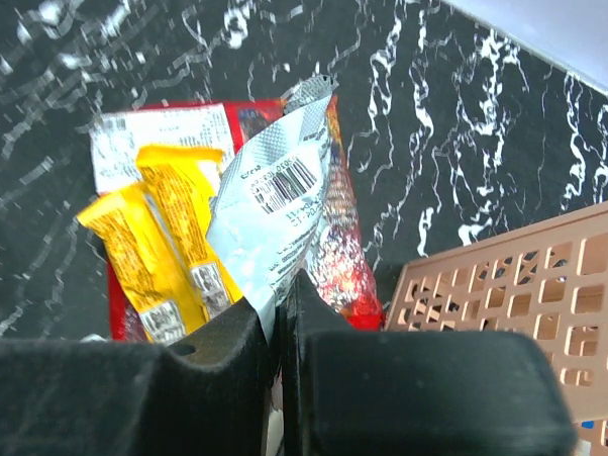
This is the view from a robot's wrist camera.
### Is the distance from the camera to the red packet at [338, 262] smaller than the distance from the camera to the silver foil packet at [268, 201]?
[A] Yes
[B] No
[B]

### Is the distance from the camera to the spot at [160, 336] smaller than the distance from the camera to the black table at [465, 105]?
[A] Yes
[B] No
[A]

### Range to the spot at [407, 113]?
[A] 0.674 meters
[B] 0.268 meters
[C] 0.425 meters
[C]

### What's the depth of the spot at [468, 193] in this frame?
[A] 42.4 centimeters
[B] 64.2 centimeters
[A]

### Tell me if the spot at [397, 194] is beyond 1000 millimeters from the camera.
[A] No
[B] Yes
[A]

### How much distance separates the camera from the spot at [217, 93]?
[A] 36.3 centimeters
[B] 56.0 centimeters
[A]

